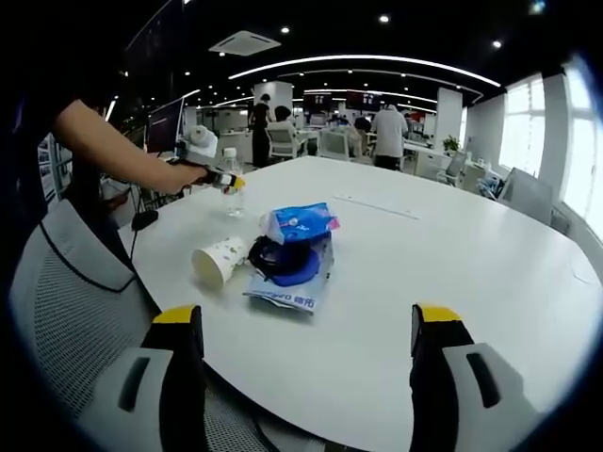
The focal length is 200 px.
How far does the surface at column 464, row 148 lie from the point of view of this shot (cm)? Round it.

389 cm from the camera.

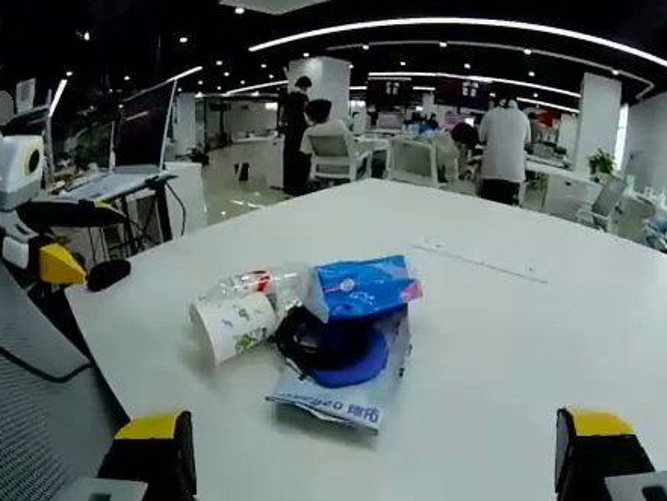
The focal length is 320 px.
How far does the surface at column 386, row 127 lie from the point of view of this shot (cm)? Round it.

374 cm from the camera.

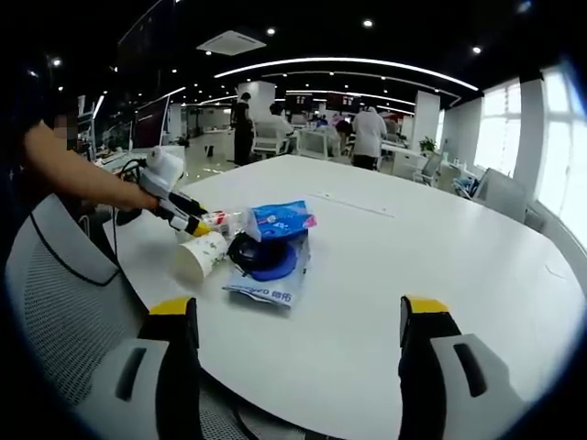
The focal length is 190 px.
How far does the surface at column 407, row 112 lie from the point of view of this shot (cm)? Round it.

469 cm from the camera.

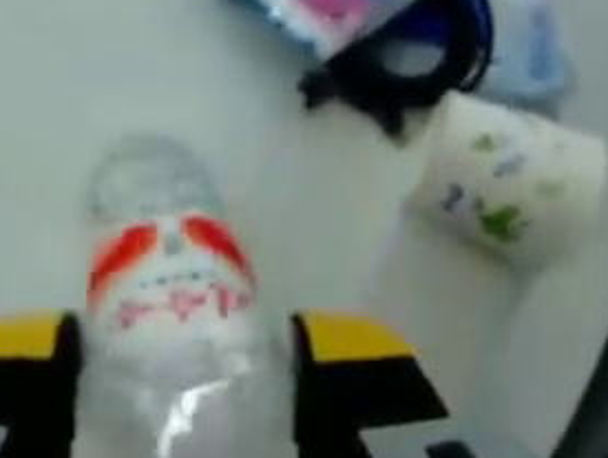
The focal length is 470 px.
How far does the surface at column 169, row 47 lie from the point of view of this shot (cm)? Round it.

23 cm from the camera.

